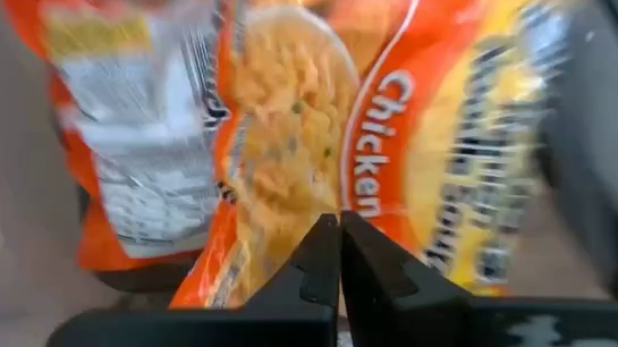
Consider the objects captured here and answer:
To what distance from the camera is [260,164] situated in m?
0.119

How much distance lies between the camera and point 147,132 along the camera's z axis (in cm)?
12.3

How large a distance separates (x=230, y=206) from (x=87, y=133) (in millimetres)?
57

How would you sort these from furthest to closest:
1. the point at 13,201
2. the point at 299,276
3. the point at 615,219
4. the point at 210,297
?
1. the point at 615,219
2. the point at 13,201
3. the point at 210,297
4. the point at 299,276

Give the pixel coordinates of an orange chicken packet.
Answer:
(436,138)

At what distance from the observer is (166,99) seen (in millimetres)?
122

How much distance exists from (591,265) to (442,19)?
7.49 inches

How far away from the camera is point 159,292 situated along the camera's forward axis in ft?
0.551

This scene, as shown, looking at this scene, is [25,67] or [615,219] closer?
[25,67]

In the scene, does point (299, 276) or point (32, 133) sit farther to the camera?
point (32, 133)

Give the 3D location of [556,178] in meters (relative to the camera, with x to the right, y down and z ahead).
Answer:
(0.144, 0.003, 0.216)

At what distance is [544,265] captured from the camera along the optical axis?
0.717ft

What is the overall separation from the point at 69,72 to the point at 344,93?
0.092 meters

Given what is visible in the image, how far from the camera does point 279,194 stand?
12.0 cm

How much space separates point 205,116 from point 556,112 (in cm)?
20.2

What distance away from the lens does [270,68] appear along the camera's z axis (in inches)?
4.75

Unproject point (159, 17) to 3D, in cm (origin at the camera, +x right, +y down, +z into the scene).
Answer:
(-5.0, -5.2, 11.9)

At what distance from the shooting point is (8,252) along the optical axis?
15.4 cm
